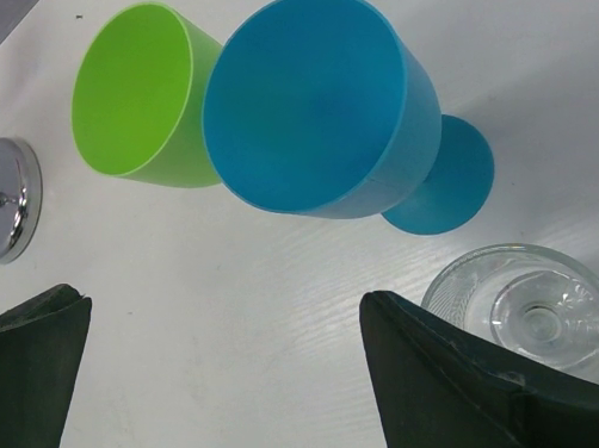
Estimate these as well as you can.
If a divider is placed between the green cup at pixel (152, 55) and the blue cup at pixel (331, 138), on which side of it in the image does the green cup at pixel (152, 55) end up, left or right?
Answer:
left
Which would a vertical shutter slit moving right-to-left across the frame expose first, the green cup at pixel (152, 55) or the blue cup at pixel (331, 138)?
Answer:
the blue cup
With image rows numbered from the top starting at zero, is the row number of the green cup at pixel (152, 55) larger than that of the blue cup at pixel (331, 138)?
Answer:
no
